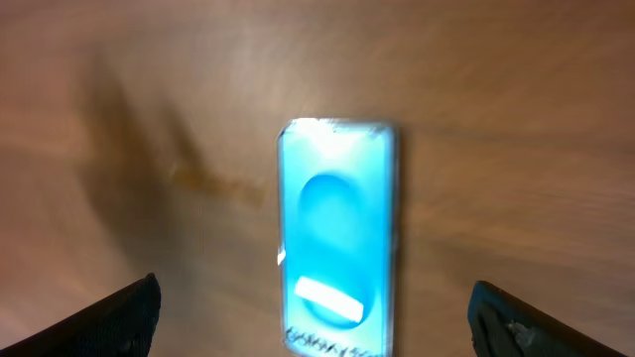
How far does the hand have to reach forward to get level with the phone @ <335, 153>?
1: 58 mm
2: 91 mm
2
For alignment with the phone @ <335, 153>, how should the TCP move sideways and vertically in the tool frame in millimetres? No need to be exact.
Right 11 mm and up 11 mm.
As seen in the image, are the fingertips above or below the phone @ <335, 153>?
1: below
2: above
1
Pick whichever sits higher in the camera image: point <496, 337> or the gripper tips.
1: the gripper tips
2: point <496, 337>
1
